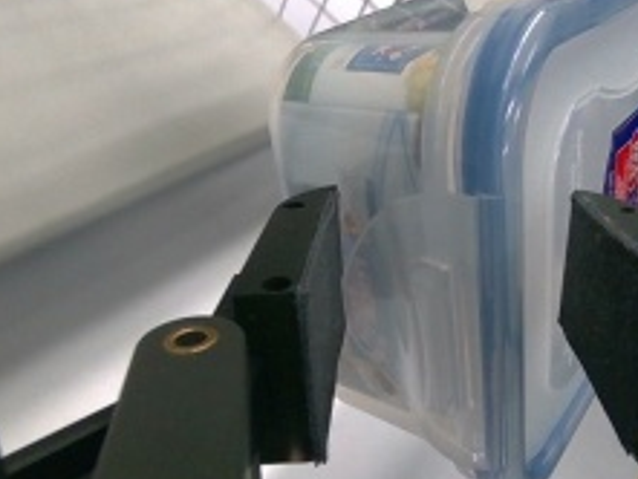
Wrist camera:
Q: Where in the image do you see the container, and how far from the camera (in mm)?
A: (495, 171), 95 mm
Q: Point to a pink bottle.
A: I don't see a pink bottle.
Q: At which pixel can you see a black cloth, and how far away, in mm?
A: I can't see the black cloth here.
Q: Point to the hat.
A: I can't see the hat here.
